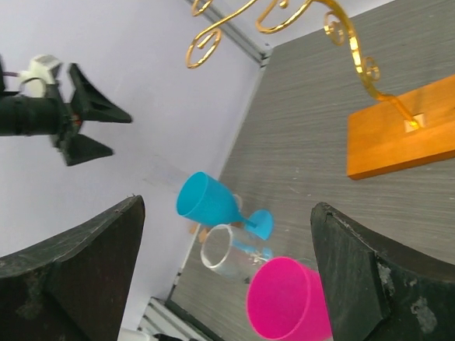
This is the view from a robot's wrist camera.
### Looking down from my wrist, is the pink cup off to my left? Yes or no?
no

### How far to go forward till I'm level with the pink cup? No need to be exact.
approx. 0.05 m

